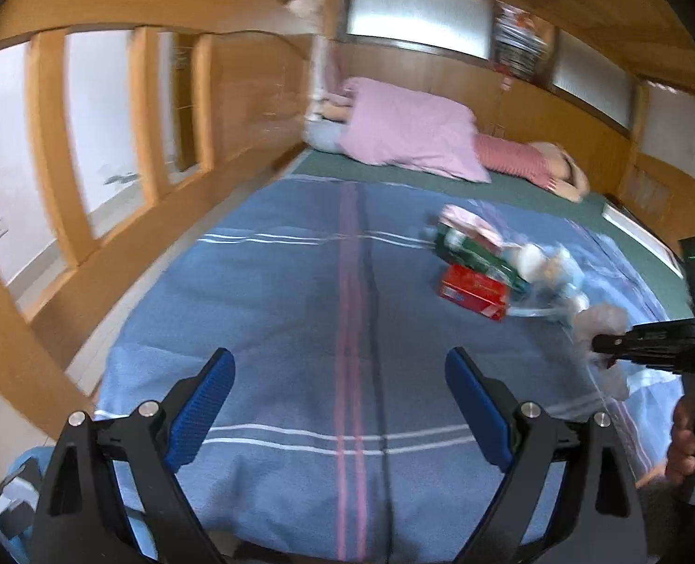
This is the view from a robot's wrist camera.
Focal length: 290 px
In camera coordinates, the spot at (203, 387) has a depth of 3 inches.
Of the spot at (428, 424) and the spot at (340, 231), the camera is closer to the spot at (428, 424).
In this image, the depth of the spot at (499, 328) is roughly 12 inches.
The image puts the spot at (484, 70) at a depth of 39 inches.
